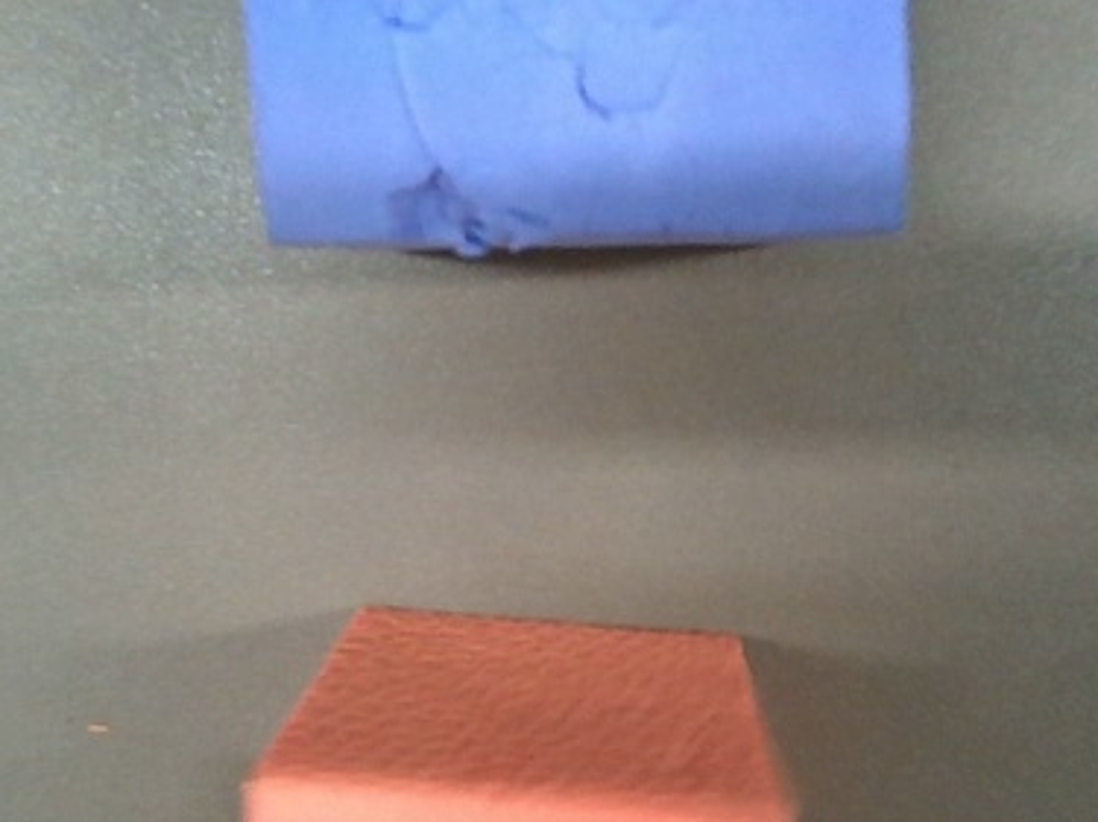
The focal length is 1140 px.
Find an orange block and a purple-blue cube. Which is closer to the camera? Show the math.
Orange block: pixel (516, 791), depth ≈ 12.5 cm
Purple-blue cube: pixel (578, 16), depth ≈ 10.4 cm
Compare the depths: 10.4 < 12.5
Closer to the camera: purple-blue cube
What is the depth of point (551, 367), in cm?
17.0
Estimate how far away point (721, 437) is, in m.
0.17
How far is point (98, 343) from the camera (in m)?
0.17
